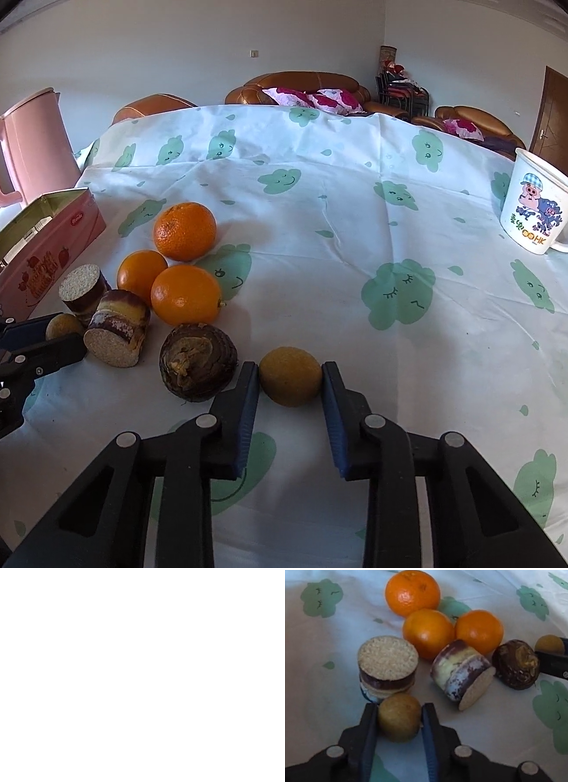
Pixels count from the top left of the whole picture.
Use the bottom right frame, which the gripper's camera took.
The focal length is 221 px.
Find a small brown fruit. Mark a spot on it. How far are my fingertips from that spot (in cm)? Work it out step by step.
Where the fingertips would meet: pixel (399, 712), depth ≈ 13.1 cm
Small brown fruit: pixel (399, 717), depth ≈ 10.5 cm
Forward = object depth − fingertip depth = 10.5 − 13.1 = -2.6 cm
Right of the fingertips ≈ 0.0 cm
Down from the fingertips ≈ -0.4 cm
Total distance = √(forward² + right² + down²) = √((-2.6)² + 0.0² + (-0.4)²) = 2.6 cm
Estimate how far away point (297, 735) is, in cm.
11.4
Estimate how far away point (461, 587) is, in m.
0.229
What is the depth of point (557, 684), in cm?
15.0
